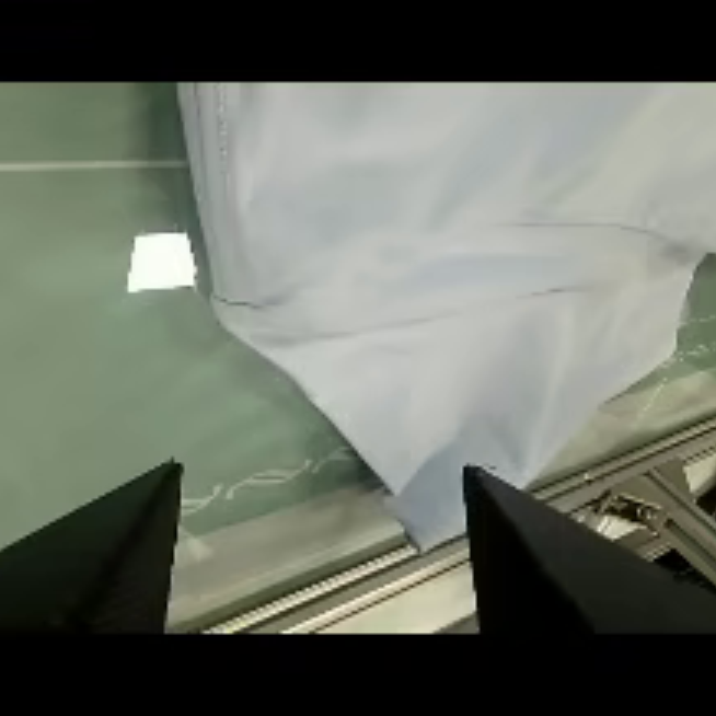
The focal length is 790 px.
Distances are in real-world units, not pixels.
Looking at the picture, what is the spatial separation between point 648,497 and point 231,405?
408 mm

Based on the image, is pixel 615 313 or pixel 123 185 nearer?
pixel 123 185

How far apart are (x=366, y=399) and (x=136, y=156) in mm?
139

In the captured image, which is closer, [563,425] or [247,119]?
[247,119]

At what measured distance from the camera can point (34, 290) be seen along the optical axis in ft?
0.588

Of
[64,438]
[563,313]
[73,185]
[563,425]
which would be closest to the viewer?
[73,185]

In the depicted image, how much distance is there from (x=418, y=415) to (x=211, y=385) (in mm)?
111

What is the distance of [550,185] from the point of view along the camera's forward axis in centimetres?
27.2

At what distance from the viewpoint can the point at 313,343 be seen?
0.834 feet

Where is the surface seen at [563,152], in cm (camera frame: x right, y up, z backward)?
(6.8, 6.8, -26.4)

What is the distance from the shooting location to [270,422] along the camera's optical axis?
0.843 feet

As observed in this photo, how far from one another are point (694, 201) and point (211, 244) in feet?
0.766

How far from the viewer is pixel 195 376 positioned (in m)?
0.224

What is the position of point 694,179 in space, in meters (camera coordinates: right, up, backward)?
(0.138, 0.073, -0.328)

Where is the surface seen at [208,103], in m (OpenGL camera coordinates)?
(-0.032, 0.055, -0.171)

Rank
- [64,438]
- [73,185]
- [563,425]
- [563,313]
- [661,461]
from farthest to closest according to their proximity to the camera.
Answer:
[661,461]
[563,425]
[563,313]
[64,438]
[73,185]

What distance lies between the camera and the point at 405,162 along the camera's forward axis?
221 mm

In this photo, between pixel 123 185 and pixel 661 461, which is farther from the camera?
pixel 661 461

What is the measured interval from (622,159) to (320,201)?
133 millimetres

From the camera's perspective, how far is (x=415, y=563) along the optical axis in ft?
1.358

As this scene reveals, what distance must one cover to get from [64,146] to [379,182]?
0.089 m

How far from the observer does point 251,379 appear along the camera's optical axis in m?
0.239

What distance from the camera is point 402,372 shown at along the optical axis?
29.2 cm
